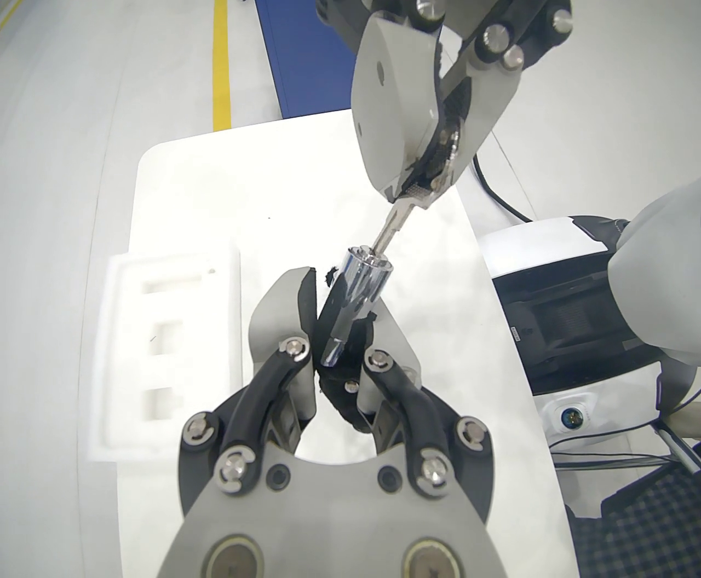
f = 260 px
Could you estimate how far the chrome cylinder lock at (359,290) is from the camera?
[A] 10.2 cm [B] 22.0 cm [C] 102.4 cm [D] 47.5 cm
A

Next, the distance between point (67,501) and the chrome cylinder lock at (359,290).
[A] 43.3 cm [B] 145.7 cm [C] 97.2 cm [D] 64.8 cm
B

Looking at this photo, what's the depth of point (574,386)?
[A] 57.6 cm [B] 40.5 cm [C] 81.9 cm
A

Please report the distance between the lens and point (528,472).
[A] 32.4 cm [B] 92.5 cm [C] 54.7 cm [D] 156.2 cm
A

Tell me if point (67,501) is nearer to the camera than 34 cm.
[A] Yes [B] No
B

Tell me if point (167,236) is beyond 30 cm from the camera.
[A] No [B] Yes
B

